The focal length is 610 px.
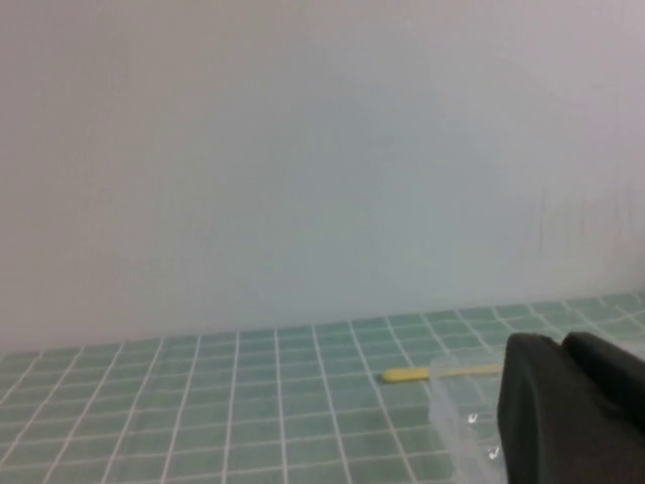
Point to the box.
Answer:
(459, 404)

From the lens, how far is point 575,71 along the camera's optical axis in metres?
0.734

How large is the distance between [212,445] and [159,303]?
0.886 ft

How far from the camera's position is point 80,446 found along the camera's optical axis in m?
0.538

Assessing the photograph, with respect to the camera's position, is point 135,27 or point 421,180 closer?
point 135,27

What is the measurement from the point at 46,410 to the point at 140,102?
0.336 meters

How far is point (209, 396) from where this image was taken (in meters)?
0.607

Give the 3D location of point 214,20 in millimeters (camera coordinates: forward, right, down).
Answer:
(662, -118, -244)

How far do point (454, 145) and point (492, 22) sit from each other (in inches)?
5.61

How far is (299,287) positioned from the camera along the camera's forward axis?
0.765m

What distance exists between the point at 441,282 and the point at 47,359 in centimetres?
49.1

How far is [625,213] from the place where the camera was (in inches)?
31.59

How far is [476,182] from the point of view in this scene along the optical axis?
759 mm

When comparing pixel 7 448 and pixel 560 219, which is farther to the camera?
pixel 560 219

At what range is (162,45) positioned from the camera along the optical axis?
66.4 centimetres

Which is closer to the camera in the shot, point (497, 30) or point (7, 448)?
point (7, 448)

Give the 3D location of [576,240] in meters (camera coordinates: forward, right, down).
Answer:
(0.806, 0.329, -0.010)

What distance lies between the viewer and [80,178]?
0.697 m
